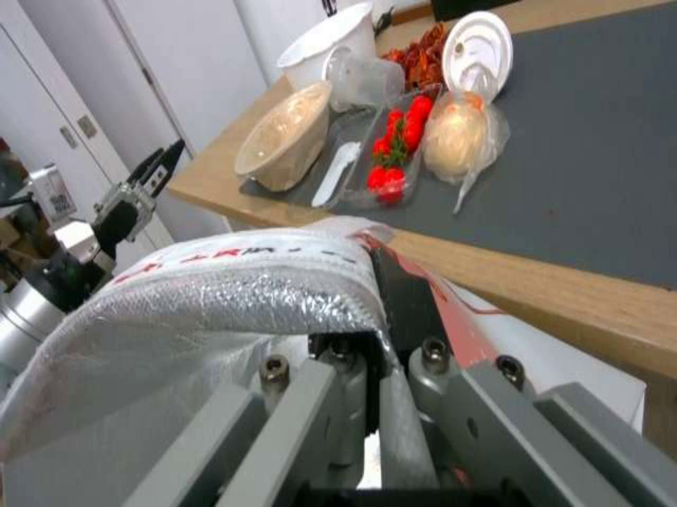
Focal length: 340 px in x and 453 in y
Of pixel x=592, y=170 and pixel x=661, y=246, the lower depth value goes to pixel x=661, y=246.
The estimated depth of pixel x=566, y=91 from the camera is 40.1 cm.
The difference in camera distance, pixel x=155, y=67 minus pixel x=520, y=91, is 69.1 cm.
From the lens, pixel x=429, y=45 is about 64.7 cm away.
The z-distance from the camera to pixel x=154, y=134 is 118.7 cm.
